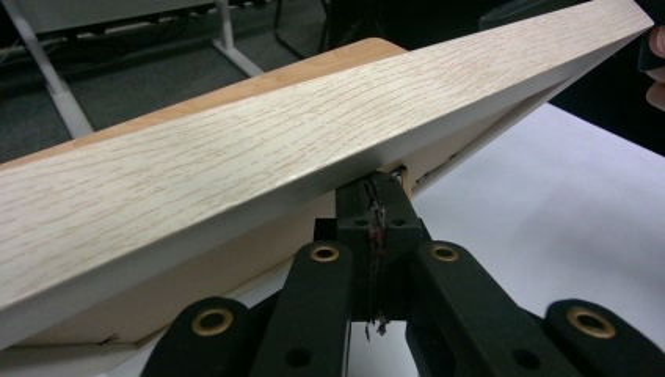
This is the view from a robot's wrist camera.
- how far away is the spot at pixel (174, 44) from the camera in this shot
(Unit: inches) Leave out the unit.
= 67.2
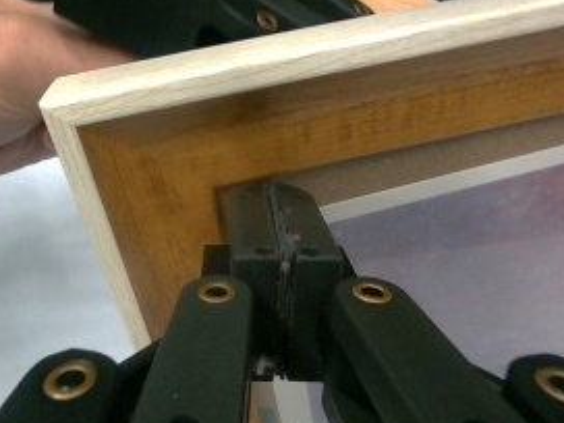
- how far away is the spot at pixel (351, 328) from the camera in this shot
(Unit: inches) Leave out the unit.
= 2.7
